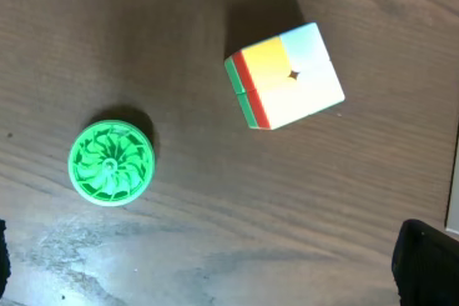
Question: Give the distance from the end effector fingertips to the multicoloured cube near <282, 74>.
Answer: 0.15 m.

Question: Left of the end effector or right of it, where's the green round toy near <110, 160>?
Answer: Easy: left.

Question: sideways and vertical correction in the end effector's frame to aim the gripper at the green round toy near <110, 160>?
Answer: The in-plane displacement from the gripper axis to the green round toy near <110, 160> amounts to 0.05 m left and 0.07 m down.

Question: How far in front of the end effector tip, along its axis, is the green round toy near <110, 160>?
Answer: The green round toy near <110, 160> is 0.13 m ahead.

